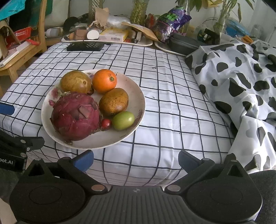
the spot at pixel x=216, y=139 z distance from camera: 25 cm
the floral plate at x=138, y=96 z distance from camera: 25 cm
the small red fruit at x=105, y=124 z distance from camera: 20 cm
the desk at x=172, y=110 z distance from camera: 27 cm
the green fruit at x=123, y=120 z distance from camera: 20 cm
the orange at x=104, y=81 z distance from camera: 24 cm
